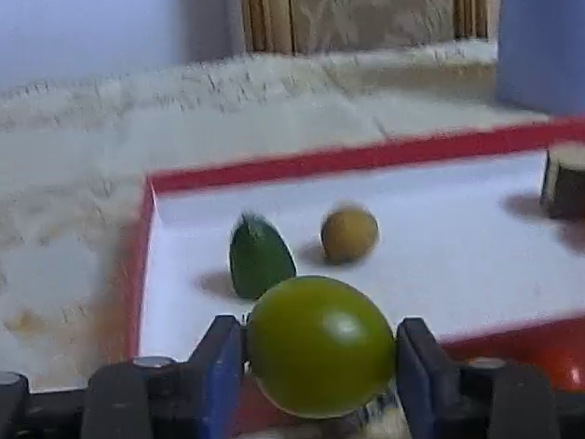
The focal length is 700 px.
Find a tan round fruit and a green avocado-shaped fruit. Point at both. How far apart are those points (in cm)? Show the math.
Tan round fruit: pixel (349, 231), depth ≈ 34.1 cm
Green avocado-shaped fruit: pixel (261, 261), depth ≈ 31.8 cm
Offset across the image ≈ 4.3 cm
Depth offset = 34.1 - 31.8 = 2.3 cm
Straight-line distance = √(offset across the image² + depth offset²) = √(4.3² + 2.3²) = 4.9 cm
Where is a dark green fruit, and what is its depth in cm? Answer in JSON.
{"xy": [319, 345], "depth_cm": 13.3}
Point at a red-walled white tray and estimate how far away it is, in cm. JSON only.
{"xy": [469, 256], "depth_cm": 34.9}
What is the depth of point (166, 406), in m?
0.10
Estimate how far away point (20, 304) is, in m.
0.33
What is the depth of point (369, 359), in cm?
13.5
